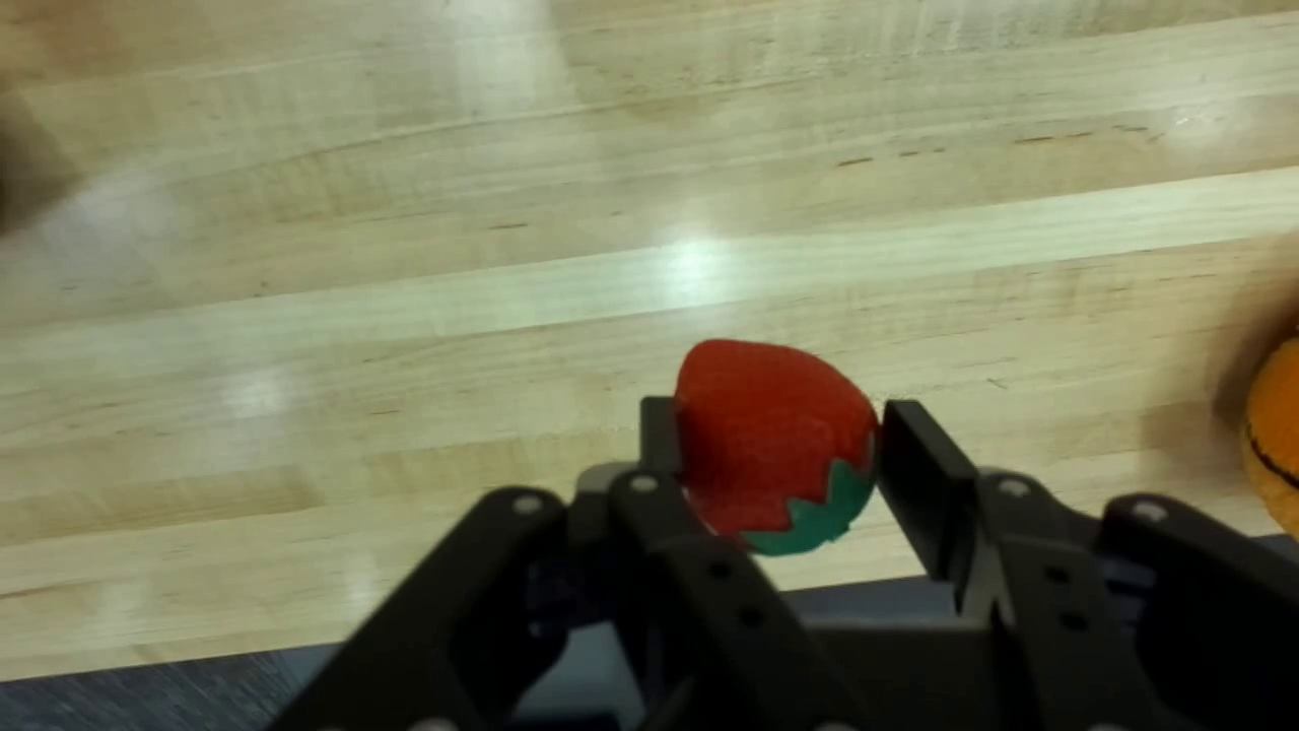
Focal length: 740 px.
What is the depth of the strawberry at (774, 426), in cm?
15.6
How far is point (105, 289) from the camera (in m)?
0.265
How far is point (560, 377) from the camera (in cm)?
29.7
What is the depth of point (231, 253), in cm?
26.0
